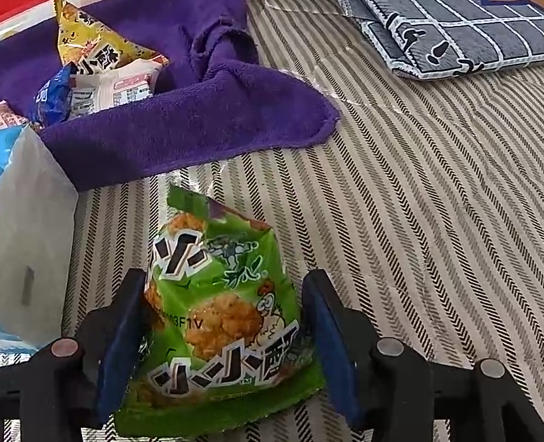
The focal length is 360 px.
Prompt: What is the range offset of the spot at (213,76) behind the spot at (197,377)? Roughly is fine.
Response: 7cm.

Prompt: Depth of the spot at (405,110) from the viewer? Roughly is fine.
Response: 19cm.

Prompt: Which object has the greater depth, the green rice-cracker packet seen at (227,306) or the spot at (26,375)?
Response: The green rice-cracker packet seen at (227,306).

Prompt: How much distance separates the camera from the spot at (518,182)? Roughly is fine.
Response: 16cm.

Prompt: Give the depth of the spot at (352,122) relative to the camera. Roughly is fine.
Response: 19cm.

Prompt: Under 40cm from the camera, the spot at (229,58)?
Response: Yes.

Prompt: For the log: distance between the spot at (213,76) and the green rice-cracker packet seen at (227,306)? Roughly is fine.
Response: 11cm.

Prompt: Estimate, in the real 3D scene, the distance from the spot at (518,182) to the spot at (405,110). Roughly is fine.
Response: 8cm.

